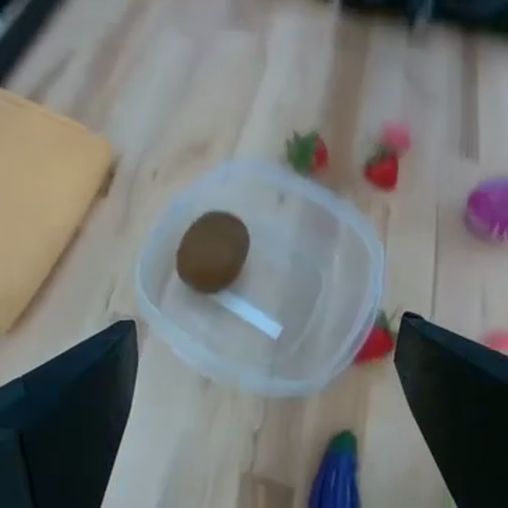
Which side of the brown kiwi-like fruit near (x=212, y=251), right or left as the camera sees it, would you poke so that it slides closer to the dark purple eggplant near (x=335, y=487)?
left
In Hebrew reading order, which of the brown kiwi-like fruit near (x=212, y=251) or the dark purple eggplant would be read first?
the dark purple eggplant
